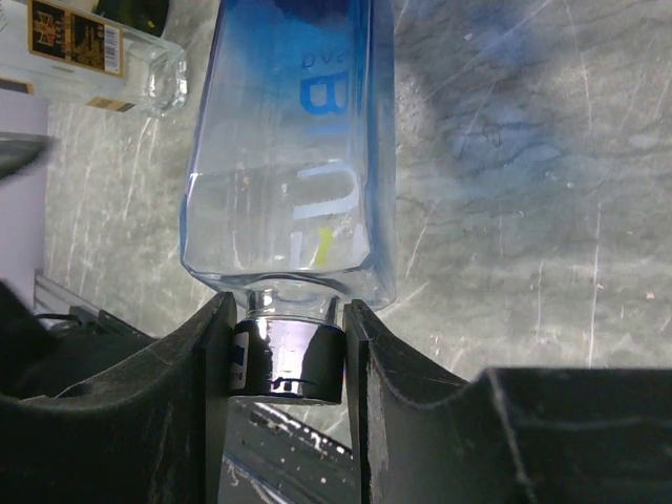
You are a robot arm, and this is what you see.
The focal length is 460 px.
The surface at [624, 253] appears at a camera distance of 198 millimetres.
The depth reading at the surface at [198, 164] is 139 millimetres.
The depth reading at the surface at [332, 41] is 144 millimetres.
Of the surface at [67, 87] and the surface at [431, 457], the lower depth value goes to the surface at [431, 457].
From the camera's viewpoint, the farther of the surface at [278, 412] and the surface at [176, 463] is the surface at [278, 412].
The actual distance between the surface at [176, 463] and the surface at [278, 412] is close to 284 millimetres.
